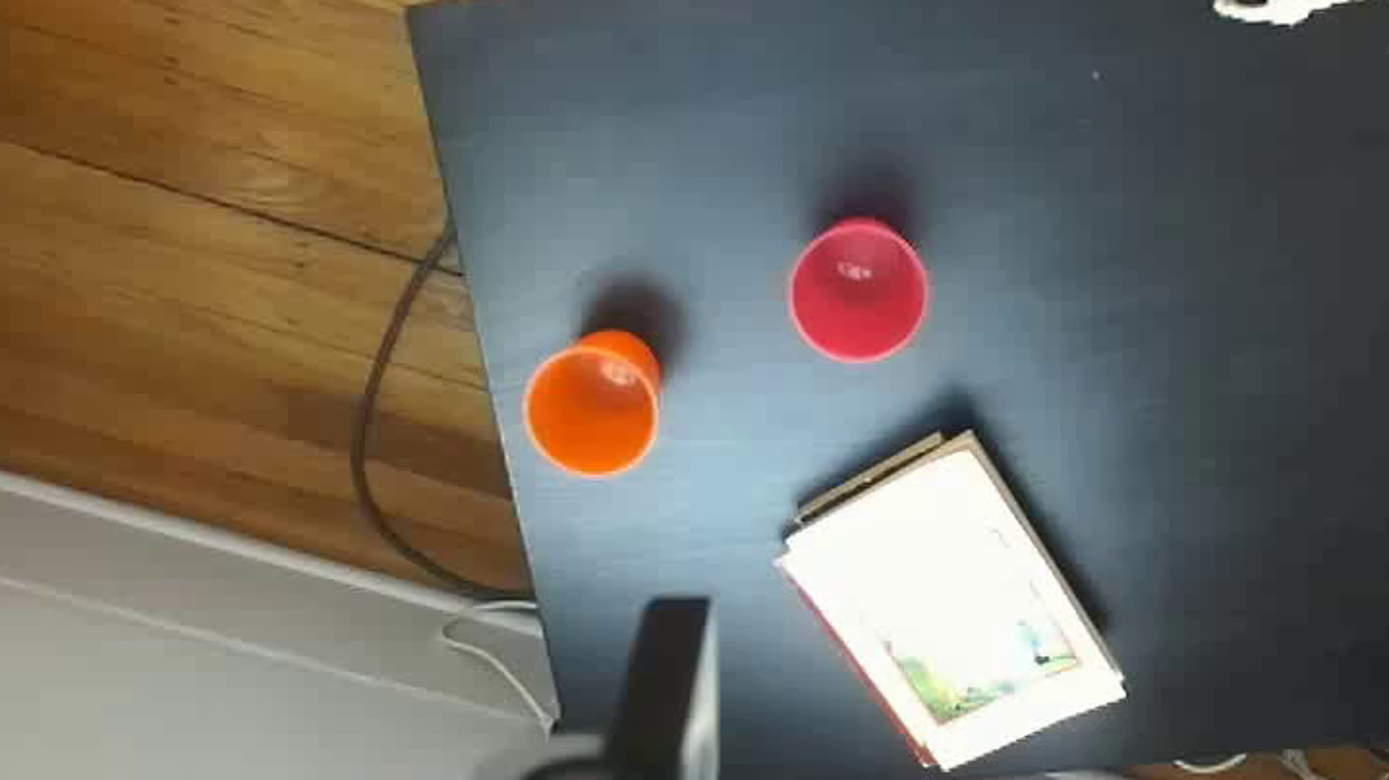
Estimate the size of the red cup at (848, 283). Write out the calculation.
Real span ≈ 8.2 cm
Endpoints: (809, 244), (906, 341)
Span in pixels = √((906 − 809)² + (341 − 244)²) = 137 px
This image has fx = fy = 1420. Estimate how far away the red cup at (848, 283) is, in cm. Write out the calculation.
Depth = focal length × real span ÷ span in pixels = 1420 × 8.2 ÷ 137 = 85.0 cm
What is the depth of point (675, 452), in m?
0.907
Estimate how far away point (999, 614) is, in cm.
90.3
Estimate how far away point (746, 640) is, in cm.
95.3
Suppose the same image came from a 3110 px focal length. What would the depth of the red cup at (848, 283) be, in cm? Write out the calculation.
Depth = focal length × real span ÷ span in pixels = 3110 × 8.2 ÷ 137 = 186.1 cm
